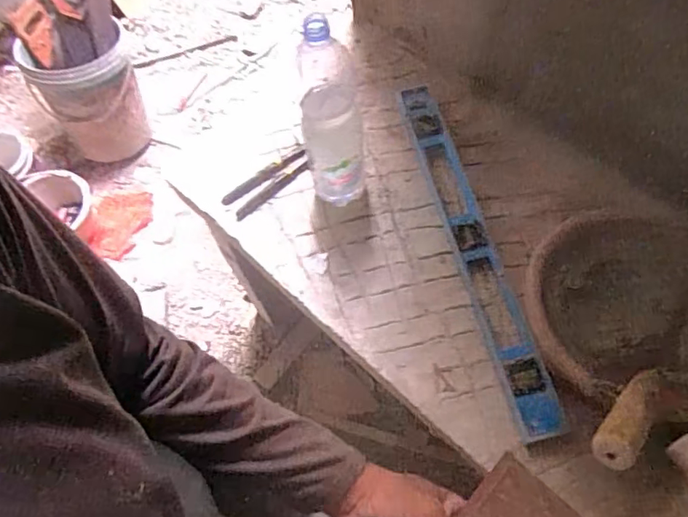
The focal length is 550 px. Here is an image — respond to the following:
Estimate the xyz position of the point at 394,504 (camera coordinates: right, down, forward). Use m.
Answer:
(0.042, 0.204, 0.456)

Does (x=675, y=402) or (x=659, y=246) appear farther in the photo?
(x=659, y=246)

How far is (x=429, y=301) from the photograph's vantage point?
809mm

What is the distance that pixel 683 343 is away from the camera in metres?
0.591

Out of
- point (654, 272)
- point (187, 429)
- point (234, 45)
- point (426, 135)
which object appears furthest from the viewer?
point (234, 45)

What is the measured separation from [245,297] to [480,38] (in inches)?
40.14

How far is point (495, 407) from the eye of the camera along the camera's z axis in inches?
28.66

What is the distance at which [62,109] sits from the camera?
70.49 inches

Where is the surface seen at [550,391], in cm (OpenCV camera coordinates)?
(27.1, 17.5, 71.3)

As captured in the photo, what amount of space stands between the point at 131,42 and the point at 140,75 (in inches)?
6.86

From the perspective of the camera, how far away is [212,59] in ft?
7.229

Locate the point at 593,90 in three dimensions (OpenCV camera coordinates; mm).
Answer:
(391, -263, 843)

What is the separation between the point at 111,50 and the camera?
68.40 inches

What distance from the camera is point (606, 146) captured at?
2.772 feet

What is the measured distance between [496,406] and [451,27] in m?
0.625

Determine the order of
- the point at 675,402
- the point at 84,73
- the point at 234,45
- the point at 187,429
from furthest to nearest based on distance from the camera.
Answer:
the point at 234,45, the point at 84,73, the point at 675,402, the point at 187,429

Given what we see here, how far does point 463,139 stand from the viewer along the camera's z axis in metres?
0.978

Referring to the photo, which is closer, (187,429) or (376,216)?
(187,429)

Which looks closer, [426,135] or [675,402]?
[675,402]

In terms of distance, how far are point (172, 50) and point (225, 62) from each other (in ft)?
0.834

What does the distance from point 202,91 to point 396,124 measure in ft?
4.619

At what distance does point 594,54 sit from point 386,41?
1.208 ft

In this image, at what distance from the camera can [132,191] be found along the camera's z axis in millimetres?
1893
